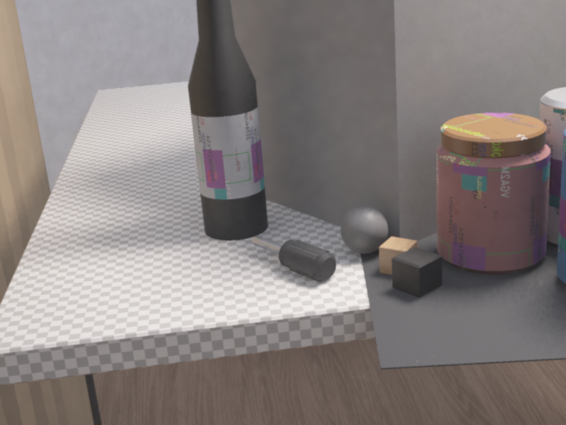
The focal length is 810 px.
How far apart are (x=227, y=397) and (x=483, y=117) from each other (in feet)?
4.71

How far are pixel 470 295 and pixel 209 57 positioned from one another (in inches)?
11.50

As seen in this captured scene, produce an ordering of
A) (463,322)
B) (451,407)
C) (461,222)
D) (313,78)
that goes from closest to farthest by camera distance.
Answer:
(463,322), (461,222), (313,78), (451,407)

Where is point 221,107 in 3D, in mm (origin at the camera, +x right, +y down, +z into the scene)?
(-53, -90, 695)

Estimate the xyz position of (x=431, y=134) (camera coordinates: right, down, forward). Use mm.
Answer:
(125, -66, 683)

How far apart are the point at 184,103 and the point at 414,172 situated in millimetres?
666

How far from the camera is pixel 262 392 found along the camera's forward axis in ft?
6.44

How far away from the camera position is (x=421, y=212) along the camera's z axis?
27.49 inches

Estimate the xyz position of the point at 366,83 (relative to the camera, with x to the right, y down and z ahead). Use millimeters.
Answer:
(68, -105, 668)

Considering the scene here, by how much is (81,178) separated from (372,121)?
16.35 inches

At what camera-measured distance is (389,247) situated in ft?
2.10

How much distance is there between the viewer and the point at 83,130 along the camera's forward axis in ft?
3.80

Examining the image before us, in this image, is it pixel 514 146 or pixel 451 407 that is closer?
pixel 514 146

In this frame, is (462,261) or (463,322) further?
(462,261)

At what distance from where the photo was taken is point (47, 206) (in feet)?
2.84

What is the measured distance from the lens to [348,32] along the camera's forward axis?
2.191 ft

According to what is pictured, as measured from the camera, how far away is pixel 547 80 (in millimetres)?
770

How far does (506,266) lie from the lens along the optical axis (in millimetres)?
623

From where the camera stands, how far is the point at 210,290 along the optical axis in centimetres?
64.6

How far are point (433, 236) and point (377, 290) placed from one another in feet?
0.38

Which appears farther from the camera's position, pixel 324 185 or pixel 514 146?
pixel 324 185

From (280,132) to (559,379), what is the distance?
1397mm

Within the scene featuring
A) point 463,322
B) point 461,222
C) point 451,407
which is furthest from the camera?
point 451,407
